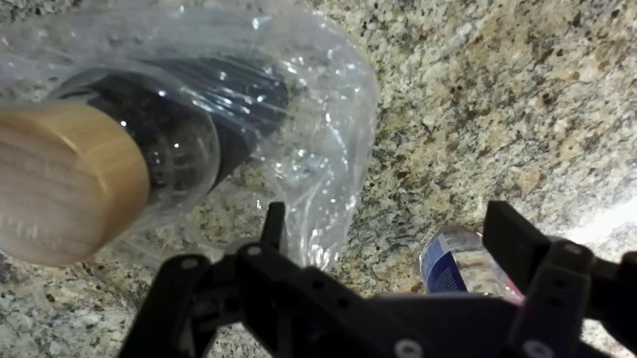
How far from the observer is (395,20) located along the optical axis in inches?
11.25

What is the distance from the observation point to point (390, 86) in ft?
0.993

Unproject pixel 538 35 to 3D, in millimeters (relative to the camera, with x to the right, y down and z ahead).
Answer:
(167, -111, 280)

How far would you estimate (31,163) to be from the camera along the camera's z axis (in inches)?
4.04

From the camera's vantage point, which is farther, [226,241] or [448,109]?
[226,241]

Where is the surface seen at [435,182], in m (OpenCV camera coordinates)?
(0.103, 0.003, 0.326)

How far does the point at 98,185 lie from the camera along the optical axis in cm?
10.4

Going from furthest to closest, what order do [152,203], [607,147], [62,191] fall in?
[607,147] → [152,203] → [62,191]

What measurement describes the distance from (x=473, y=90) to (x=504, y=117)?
0.035 metres

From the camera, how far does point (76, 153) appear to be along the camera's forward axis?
0.331 ft

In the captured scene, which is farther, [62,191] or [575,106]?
[575,106]

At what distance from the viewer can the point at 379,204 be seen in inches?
13.30

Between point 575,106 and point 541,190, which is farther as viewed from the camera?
point 541,190

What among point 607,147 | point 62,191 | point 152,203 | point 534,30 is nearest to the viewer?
point 62,191

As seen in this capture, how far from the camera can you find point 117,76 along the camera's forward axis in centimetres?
14.3

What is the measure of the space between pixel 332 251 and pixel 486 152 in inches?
6.55

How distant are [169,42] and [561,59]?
311 millimetres

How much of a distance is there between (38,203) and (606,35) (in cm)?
36.1

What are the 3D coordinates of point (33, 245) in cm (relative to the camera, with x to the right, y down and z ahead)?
(-8.8, 2.0, 11.2)

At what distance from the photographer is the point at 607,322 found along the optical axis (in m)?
0.116

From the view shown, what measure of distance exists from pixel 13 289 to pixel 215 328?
243 mm

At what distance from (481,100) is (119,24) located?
0.306 m

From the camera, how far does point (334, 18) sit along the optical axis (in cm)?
28.9
